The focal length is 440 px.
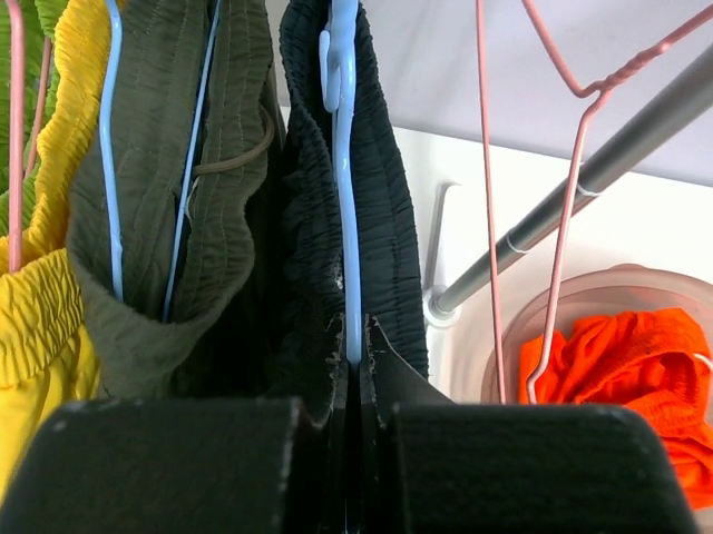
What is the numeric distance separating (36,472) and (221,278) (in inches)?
8.62

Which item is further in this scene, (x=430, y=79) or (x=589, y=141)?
(x=589, y=141)

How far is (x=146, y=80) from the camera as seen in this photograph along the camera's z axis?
11.07 inches

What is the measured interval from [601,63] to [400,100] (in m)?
0.259

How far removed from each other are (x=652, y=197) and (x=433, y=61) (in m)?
0.470

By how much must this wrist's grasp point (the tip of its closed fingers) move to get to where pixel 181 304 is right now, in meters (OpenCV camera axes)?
(-0.099, 0.002, 0.100)

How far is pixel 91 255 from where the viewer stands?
8.17 inches

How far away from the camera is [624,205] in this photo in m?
0.725

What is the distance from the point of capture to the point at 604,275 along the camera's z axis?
20.96 inches

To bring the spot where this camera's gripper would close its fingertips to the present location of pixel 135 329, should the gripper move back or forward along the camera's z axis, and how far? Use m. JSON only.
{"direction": "forward", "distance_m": 0.027}

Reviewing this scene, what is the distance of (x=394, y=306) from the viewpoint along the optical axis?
0.627ft

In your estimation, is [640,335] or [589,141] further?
[589,141]

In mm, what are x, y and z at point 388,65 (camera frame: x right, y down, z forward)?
(40, -267, 569)

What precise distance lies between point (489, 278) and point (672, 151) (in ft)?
1.652

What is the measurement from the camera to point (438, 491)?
31 mm

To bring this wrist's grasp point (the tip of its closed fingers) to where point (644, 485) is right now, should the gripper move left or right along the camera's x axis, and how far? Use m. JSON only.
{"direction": "right", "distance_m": 0.023}

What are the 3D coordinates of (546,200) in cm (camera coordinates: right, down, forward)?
(13.1, -4.8, 30.2)

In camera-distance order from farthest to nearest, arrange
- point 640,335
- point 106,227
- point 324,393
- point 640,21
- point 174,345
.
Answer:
point 640,335 → point 640,21 → point 106,227 → point 174,345 → point 324,393

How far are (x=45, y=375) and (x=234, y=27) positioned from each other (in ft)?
0.788

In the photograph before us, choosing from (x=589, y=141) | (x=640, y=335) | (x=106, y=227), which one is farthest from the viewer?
(x=589, y=141)

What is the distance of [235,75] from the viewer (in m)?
0.292

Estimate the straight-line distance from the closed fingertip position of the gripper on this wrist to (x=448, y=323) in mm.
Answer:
447

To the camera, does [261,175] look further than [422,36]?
No

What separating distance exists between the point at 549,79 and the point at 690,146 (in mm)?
295

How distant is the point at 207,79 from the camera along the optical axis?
310 mm

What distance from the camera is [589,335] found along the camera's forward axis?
1.896 feet

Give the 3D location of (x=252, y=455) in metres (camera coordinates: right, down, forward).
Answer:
(-0.008, 0.014, 0.033)
